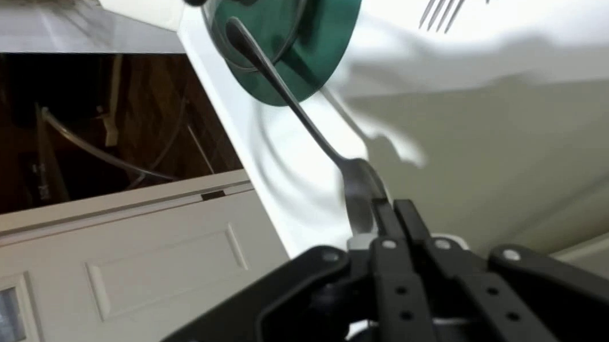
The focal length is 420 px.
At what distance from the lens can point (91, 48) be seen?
2.919ft

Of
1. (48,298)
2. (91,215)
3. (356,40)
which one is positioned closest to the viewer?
(356,40)

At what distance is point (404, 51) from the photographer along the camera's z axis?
0.939 ft

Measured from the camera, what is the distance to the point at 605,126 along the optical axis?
202 millimetres

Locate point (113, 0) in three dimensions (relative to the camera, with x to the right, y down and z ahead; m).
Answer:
(-0.224, -0.200, 0.503)

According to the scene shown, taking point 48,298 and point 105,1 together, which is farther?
point 48,298

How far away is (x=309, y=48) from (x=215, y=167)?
1.93 meters

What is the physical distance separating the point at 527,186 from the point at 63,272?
140.4cm

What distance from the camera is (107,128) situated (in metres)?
3.52

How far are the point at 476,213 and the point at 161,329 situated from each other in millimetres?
1260

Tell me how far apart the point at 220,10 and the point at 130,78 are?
2.92 metres

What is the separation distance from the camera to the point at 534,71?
0.22 m

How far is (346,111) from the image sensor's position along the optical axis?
1.120ft

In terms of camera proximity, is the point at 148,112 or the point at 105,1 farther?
the point at 148,112

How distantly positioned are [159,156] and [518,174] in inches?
108.67

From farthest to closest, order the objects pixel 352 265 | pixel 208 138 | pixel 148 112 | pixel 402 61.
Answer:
pixel 148 112 → pixel 208 138 → pixel 402 61 → pixel 352 265

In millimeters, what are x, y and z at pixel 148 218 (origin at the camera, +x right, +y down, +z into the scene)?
(-563, 173, 1537)

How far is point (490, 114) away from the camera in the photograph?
0.25 meters

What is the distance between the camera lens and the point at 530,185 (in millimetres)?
237

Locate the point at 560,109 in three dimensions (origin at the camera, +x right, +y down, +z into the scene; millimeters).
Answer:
(134, -32, 216)

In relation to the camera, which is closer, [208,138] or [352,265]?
[352,265]

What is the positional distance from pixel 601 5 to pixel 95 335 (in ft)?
4.56

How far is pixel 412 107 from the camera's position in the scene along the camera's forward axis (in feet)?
0.95
